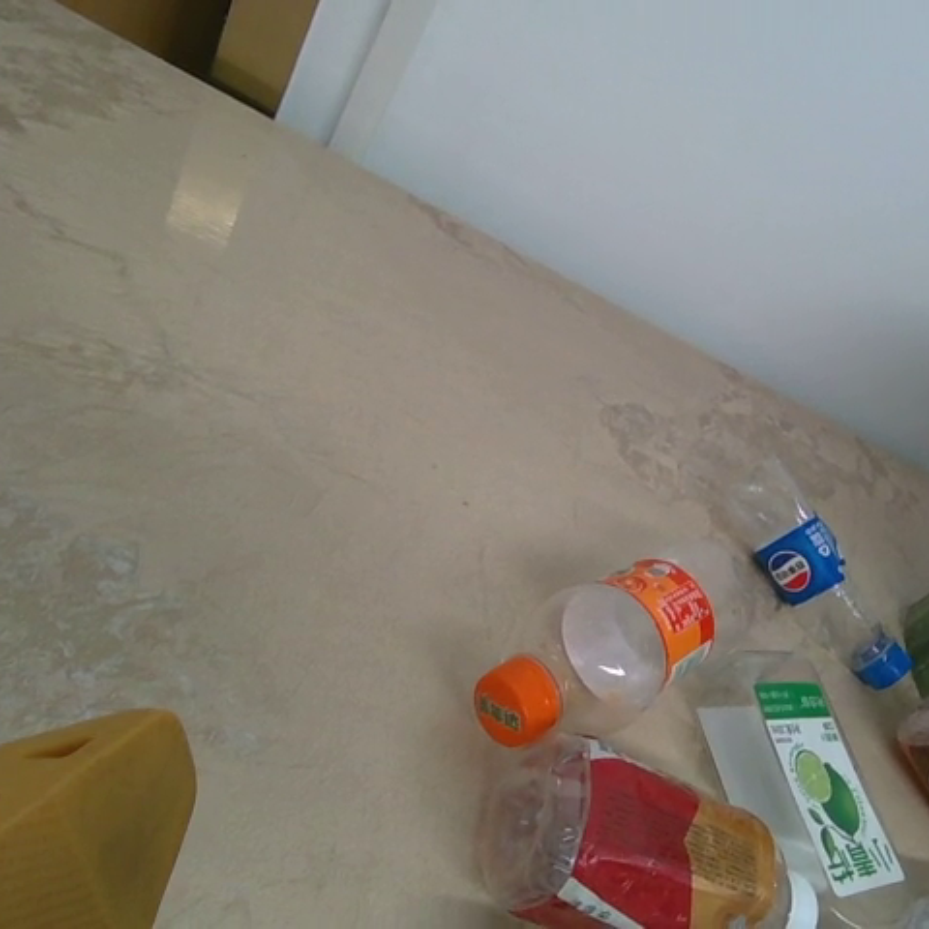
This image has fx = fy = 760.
If the left and right halves of the photo were swapped, would the orange-cap bottle at (626, 633) end up in the right half?
1. no 2. yes
1
Taking rightward in the camera view as positive, is the sideways position of the blue-labelled bottle at (794, 546) minus that of the gripper negative or positive?
1. positive 2. negative
1
From the viewpoint of someone standing in front of the camera but facing toward the lens, on which side, left or right, does the orange-cap bottle at (626, 633) sit relative to the blue-labelled bottle at (794, 546)?
1. right 2. left
1
If the two objects were slid sideways until they lined up along the camera's line of sight, which would be blocked from view, the orange-cap bottle at (626, 633) or the blue-labelled bottle at (794, 546)?
1. the blue-labelled bottle 2. the orange-cap bottle
1
When painting this scene from back to front, would the blue-labelled bottle at (794, 546) be painted before the orange-cap bottle at (626, 633)?
1. yes 2. no
1
